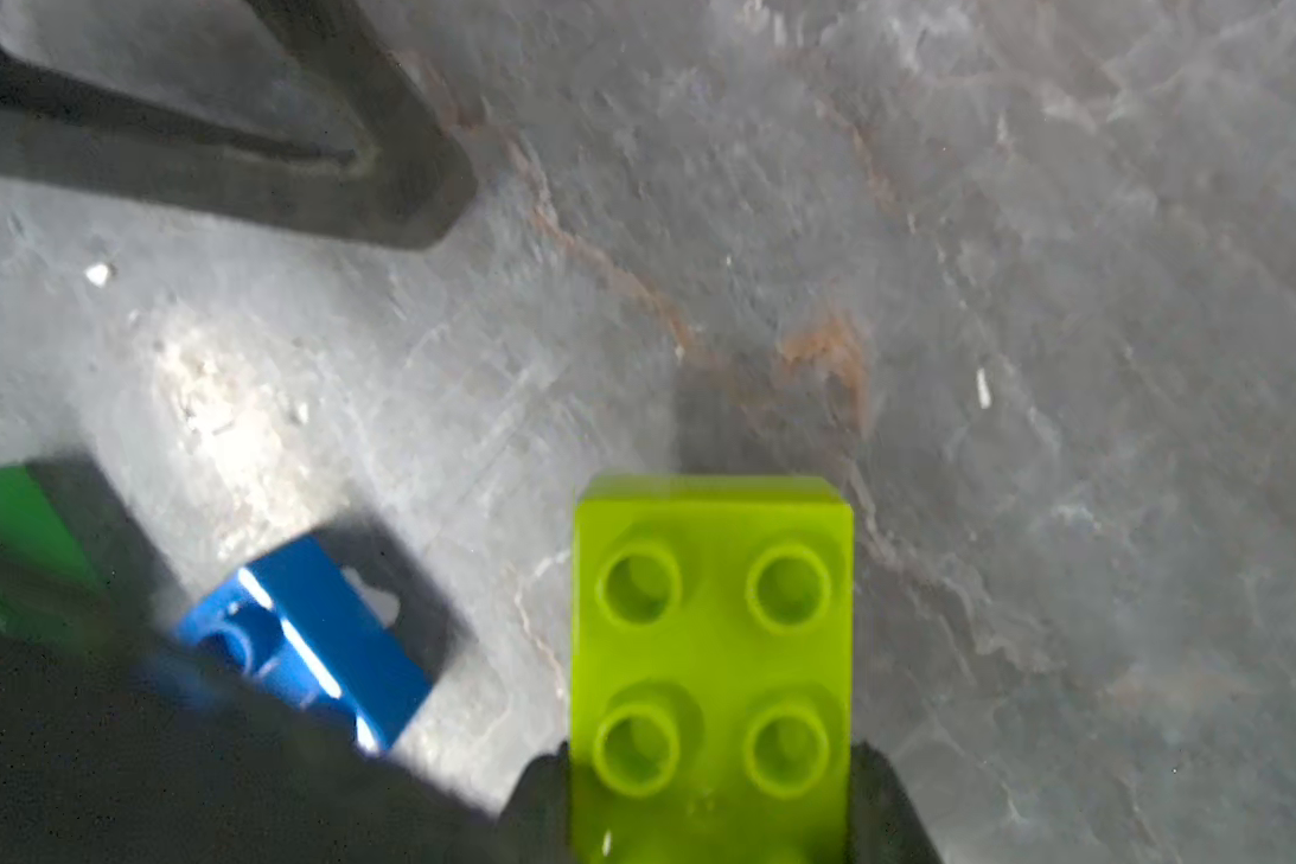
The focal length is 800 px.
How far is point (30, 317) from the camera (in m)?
0.127
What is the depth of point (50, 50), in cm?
12.7
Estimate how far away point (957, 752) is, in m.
0.131
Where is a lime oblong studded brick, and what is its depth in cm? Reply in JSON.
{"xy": [715, 567], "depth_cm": 8.9}
